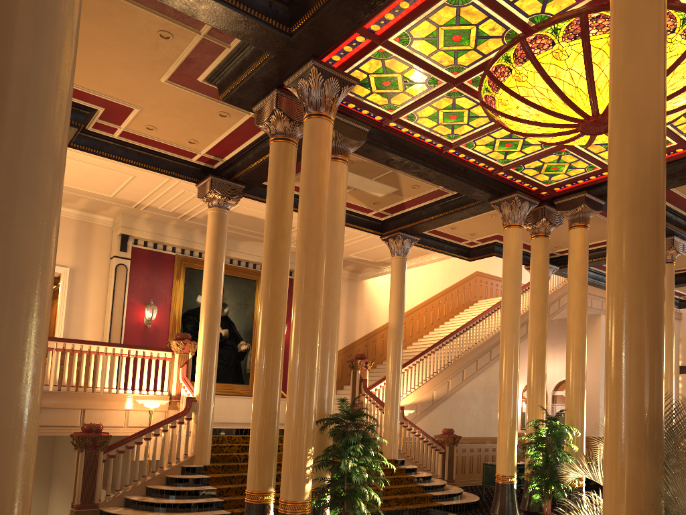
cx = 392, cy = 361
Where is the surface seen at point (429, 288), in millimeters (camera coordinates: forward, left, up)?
(20666, -1390, 2601)

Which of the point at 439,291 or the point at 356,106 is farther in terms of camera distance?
the point at 439,291

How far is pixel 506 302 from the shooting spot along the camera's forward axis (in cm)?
1041

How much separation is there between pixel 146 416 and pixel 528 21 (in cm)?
865

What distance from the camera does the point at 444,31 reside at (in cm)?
652

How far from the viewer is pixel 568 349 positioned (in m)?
10.3

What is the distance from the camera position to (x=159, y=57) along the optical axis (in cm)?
721

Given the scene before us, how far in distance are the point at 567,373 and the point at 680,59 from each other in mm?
5294

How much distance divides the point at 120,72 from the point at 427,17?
4.10 metres

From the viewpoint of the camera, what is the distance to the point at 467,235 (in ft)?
45.7

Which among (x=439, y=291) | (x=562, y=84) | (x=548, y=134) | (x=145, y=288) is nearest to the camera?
(x=562, y=84)

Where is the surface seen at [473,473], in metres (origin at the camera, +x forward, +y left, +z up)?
(16.22, -2.40, -3.11)

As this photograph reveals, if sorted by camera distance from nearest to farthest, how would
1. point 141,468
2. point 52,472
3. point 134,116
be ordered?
point 134,116 → point 141,468 → point 52,472

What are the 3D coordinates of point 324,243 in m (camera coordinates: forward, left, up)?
(6.80, 0.77, 1.37)

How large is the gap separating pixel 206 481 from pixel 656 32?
847cm

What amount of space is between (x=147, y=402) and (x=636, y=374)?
8.38 m

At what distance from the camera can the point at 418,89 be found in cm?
769

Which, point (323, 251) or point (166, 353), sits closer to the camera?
point (323, 251)

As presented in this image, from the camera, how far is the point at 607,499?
3580mm

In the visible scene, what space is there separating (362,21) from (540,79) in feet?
7.16

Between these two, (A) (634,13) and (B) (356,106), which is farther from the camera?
(B) (356,106)

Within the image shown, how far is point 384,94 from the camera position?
7.83 meters

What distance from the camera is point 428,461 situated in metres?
13.4
